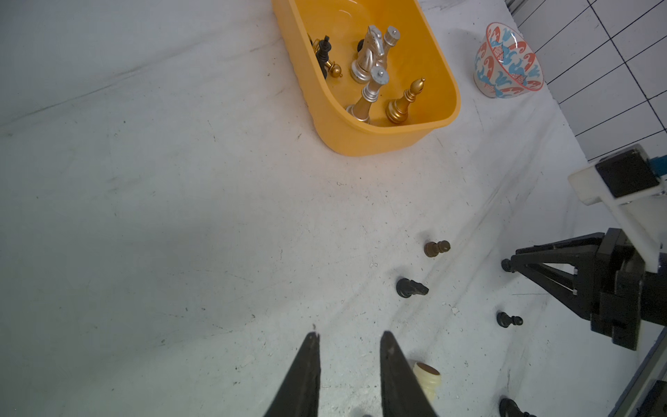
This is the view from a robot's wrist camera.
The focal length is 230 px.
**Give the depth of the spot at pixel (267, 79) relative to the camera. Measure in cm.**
24.4cm

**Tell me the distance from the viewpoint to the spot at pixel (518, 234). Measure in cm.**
32.6cm

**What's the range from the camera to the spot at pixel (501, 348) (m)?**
0.260m

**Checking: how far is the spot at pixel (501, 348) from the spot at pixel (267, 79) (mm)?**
372mm

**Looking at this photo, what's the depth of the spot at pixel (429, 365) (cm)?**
21.6cm

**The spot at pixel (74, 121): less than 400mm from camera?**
yes

